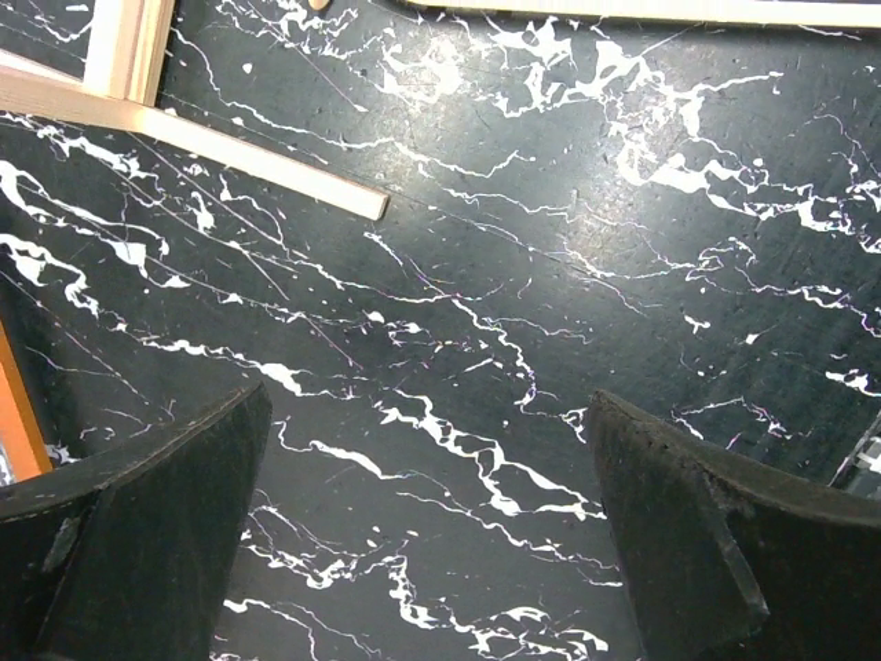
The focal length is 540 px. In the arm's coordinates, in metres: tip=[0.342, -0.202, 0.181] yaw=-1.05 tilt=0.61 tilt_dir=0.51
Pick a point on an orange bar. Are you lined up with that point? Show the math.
Orange bar: pixel (19, 433)
Spot straight below the gripper: (427, 292)
Offset right in the image ≈ -0.238 m
Offset up in the image ≈ -0.079 m
Image right, in the arm's axes = (cos(yaw), sin(yaw)) = (cos(-1.05), sin(-1.05)) = (0.498, -0.867)
Image up, in the arm's axes = (-sin(yaw), cos(yaw)) = (0.867, 0.498)
Move = offset right × image right + offset up × image up = -0.238 × (0.498, -0.867) + (-0.079) × (0.867, 0.498) = (-0.187, 0.167) m
Target = tip + move = (0.342, -0.202) + (-0.187, 0.167) = (0.155, -0.035) m
Distance to move = √((-0.187)² + 0.167²) = 0.251 m
Lined up (within 0.02 m)? 0.251 ≥ 0.02, so no
